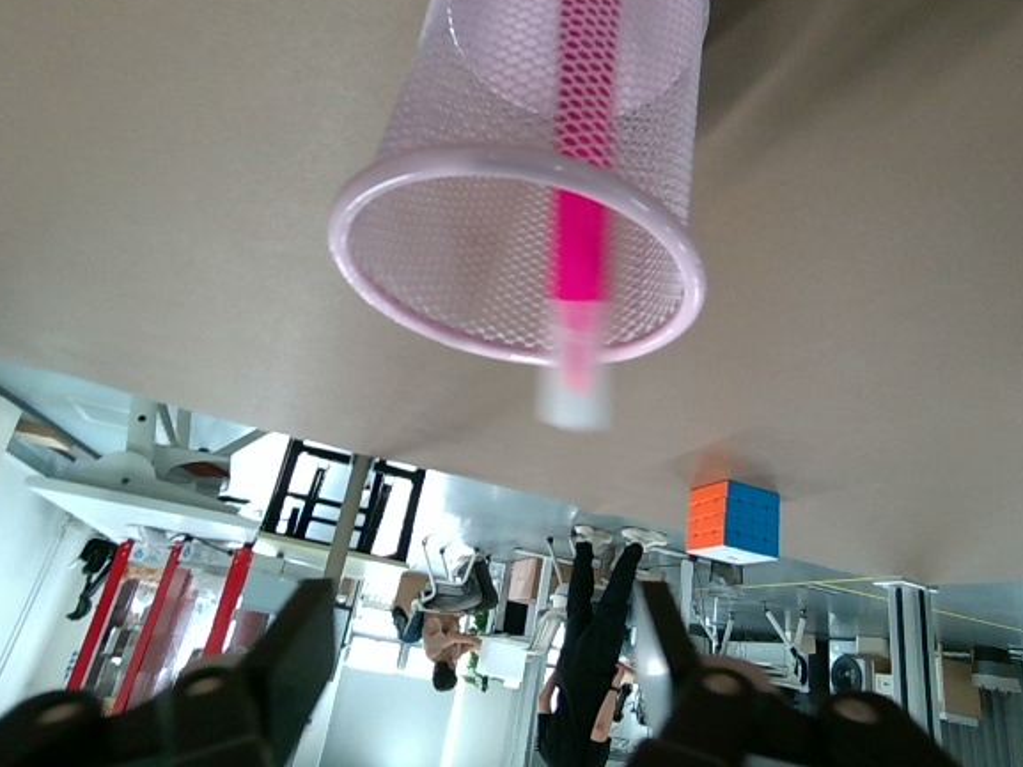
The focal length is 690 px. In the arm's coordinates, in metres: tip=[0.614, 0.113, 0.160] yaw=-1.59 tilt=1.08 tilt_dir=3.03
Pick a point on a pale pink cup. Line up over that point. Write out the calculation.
Pale pink cup: at (474, 201)
Going straight down, the gripper lands at: (536, 323)
Gap right in the picture ≈ -0.023 m
Gap up in the picture ≈ 0.006 m
Picture right, in the arm's axes = (cos(yaw), sin(yaw)) = (cos(-1.59), sin(-1.59)) = (-0.019, -1.000)
Picture up, in the arm's axes = (-sin(yaw), cos(yaw)) = (1.000, -0.019)
Move = gap right × picture right + gap up × picture up = -0.023 × (-0.019, -1.000) + 0.006 × (1.000, -0.019) = (0.006, 0.023) m
Target = tip + move = (0.614, 0.113) + (0.006, 0.023) = (0.620, 0.136) m
Distance to move = √(0.006² + 0.023²) = 0.024 m
Lined up to begin with (within 0.02 m)? 0.024 ≥ 0.02, so no
